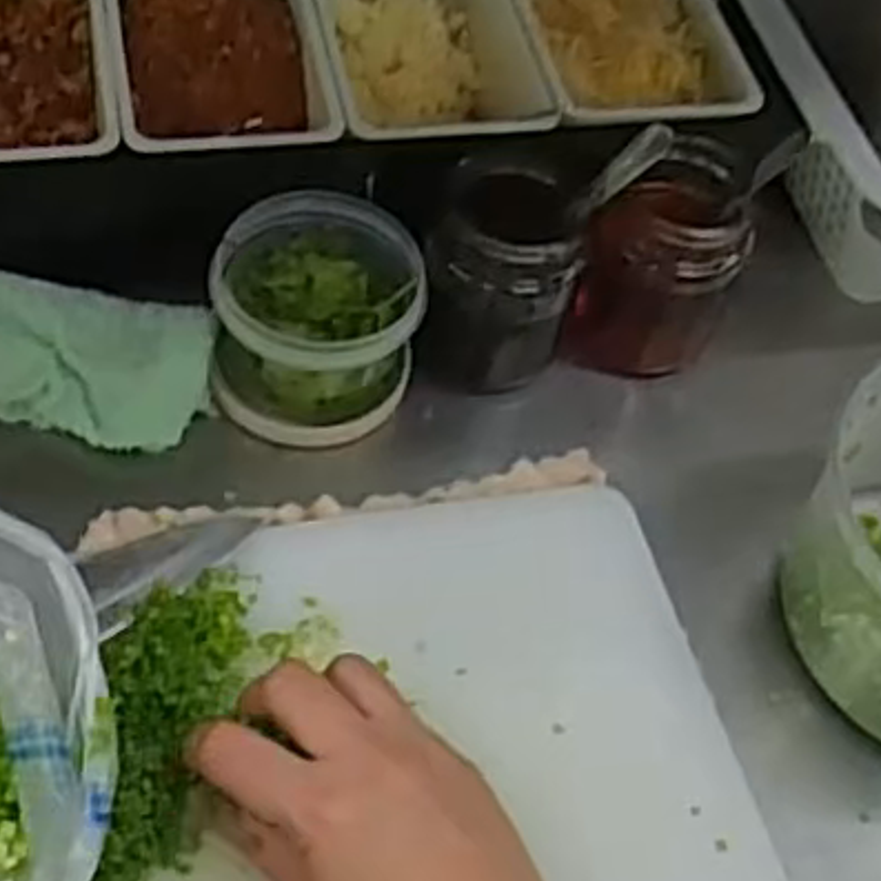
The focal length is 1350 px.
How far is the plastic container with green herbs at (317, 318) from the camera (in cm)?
55.5
